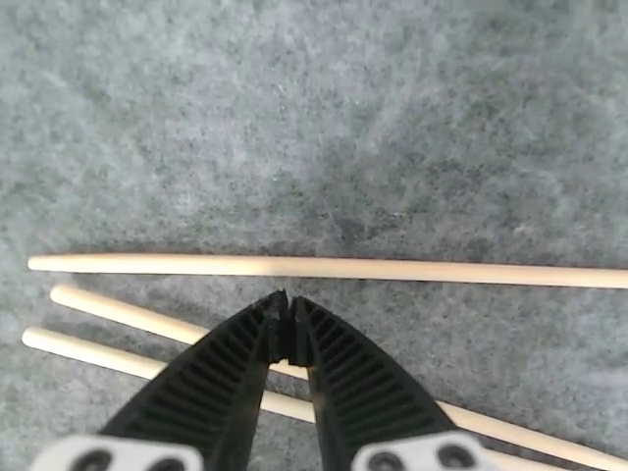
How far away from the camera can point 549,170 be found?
12.7cm

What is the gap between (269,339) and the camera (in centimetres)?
10.8

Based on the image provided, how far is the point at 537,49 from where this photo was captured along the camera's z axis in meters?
0.121

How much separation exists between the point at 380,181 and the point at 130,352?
0.296 ft

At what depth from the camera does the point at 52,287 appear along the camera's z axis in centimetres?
12.9

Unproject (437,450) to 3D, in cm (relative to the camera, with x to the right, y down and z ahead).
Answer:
(1.9, 3.6, 7.4)

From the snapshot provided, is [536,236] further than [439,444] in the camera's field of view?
Yes

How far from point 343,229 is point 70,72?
0.280 feet

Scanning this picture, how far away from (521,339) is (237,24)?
0.123m

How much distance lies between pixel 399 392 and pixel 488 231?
2.42 inches

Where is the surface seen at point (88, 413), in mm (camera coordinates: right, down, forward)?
(-73, 55, 137)

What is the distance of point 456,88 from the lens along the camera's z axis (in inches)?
4.80

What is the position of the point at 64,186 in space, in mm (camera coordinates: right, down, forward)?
(-72, -14, 124)

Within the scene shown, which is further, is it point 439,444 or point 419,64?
point 419,64

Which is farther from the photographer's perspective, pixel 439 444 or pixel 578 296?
pixel 578 296

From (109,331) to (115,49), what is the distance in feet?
0.261

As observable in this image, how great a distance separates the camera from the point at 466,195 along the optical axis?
12.8cm

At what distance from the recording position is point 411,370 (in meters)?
0.138

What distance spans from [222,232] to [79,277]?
4.3cm

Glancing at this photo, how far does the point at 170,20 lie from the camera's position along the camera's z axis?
11.7 centimetres

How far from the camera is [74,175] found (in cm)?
12.4
